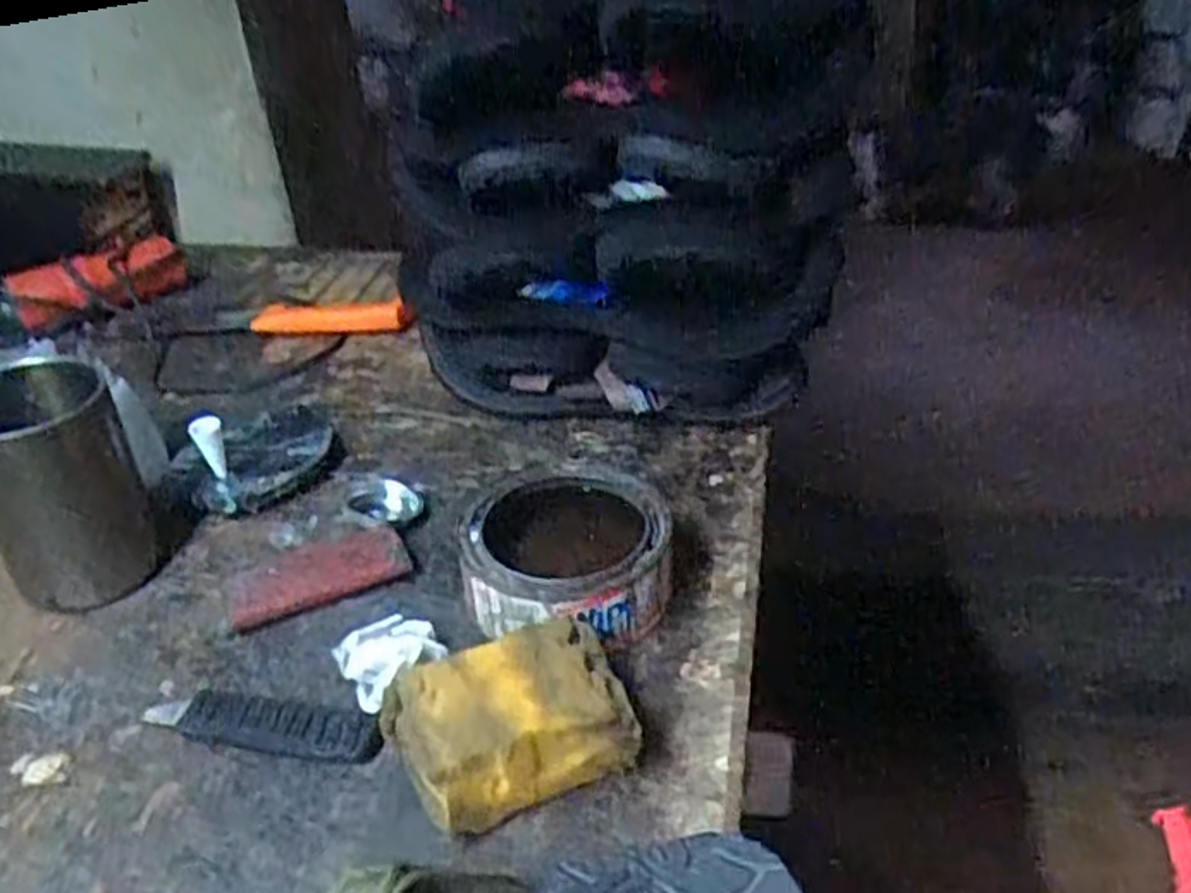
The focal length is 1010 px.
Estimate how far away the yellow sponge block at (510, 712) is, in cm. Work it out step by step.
Endpoints: (407, 773), (620, 679)
Actual span: about 9.8 cm
Apparent span = sqrt((620 - 407)^2 + (773 - 679)^2) = 233 px
Distance from the camera = focal length * actual span / apparent span = 1010 * 9.8 / 233 = 42.5 cm
